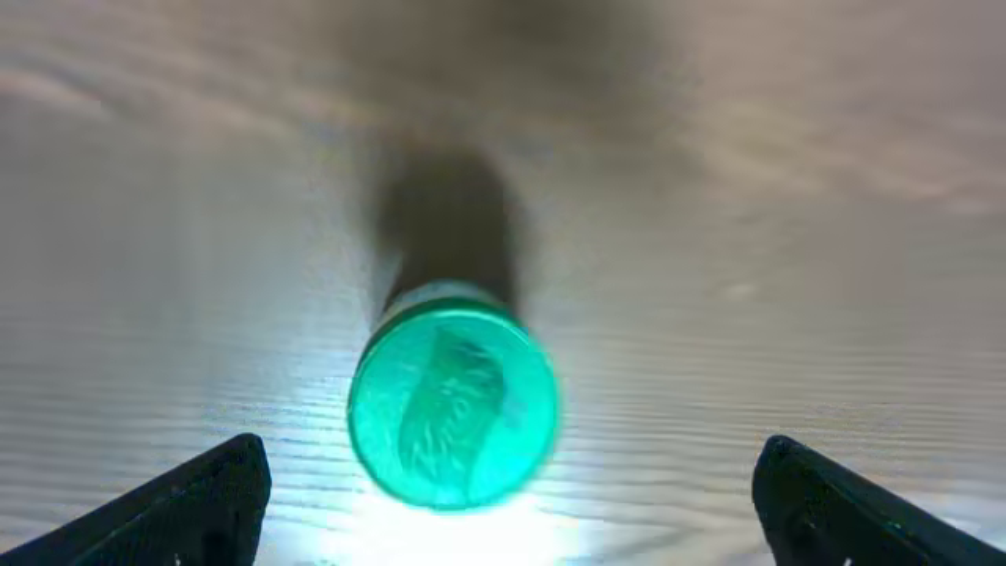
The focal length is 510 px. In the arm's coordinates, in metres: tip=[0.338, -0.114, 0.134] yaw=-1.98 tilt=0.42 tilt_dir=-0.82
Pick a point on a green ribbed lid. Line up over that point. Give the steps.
Green ribbed lid: at (456, 395)
Going straight down, the gripper lands at: (468, 382)
Offset right in the picture ≈ -0.003 m
Offset up in the picture ≈ -0.003 m
Picture right, in the arm's axes = (cos(yaw), sin(yaw)) = (cos(-1.98), sin(-1.98)) = (-0.398, -0.917)
Picture up, in the arm's axes = (-sin(yaw), cos(yaw)) = (0.917, -0.398)
Move = offset right * picture right + offset up * picture up = -0.003 * (-0.398, -0.917) + (-0.003) * (0.917, -0.398) = (-0.002, 0.004) m
Target = tip + move = (0.338, -0.114) + (-0.002, 0.004) = (0.336, -0.110) m
Length of the move = sqrt((-0.002)^2 + 0.004^2) = 0.004 m
Lined up before moving (within 0.02 m)? 0.004 < 0.02, so yes
